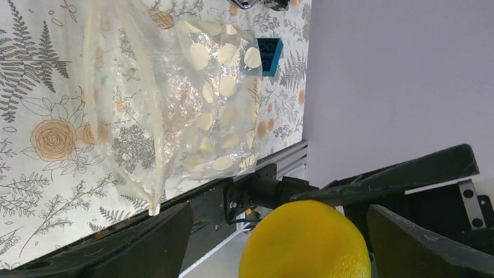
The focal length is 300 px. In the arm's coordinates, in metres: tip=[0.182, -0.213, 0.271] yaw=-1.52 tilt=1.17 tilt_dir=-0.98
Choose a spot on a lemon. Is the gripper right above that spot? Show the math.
Lemon: pixel (304, 263)
Spot straight below the gripper: (4, 143)
Gap right in the picture ~ -0.008 m, ignoring height (the point only appears right of the landing spot because of the viewpoint)
Gap up in the picture ~ -0.021 m
Picture right, in the arm's axes = (cos(yaw), sin(yaw)) = (cos(-1.52), sin(-1.52)) = (0.051, -0.999)
Picture up, in the arm's axes = (-sin(yaw), cos(yaw)) = (0.999, 0.051)
Move = gap right * picture right + gap up * picture up = -0.008 * (0.051, -0.999) + (-0.021) * (0.999, 0.051) = (-0.021, 0.007) m
Target = tip + move = (0.182, -0.213) + (-0.021, 0.007) = (0.161, -0.206) m
Length of the move = sqrt((-0.021)**2 + 0.007**2) = 0.022 m
Lined up (within 0.02 m)? 0.022 >= 0.02, so no
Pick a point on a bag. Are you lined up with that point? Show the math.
Bag: pixel (172, 69)
Spot straight below the gripper: (4, 143)
Gap right in the picture ~ 0.121 m
Gap up in the picture ~ 0.056 m
Picture right, in the arm's axes = (cos(yaw), sin(yaw)) = (cos(-1.52), sin(-1.52)) = (0.051, -0.999)
Picture up, in the arm's axes = (-sin(yaw), cos(yaw)) = (0.999, 0.051)
Move = gap right * picture right + gap up * picture up = 0.121 * (0.051, -0.999) + 0.056 * (0.999, 0.051) = (0.062, -0.118) m
Target = tip + move = (0.182, -0.213) + (0.062, -0.118) = (0.244, -0.331) m
Length of the move = sqrt(0.062**2 + (-0.118)**2) = 0.133 m
Lined up (within 0.02 m)? 0.133 >= 0.02, so no
